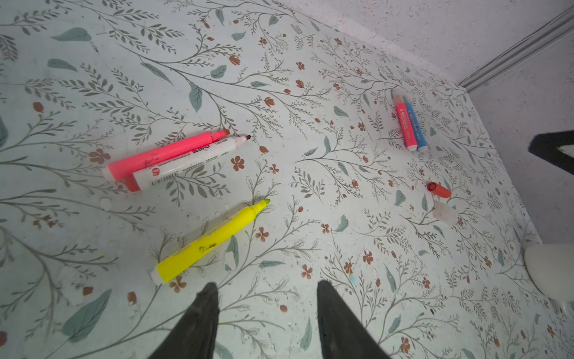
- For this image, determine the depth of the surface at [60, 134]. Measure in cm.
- 17.7cm
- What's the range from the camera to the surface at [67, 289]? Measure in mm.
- 145mm
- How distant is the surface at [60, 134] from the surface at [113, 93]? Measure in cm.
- 5.9cm
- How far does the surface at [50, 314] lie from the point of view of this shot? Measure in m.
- 0.138m
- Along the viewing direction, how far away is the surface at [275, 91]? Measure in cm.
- 29.6cm
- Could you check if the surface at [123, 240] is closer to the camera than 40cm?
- yes
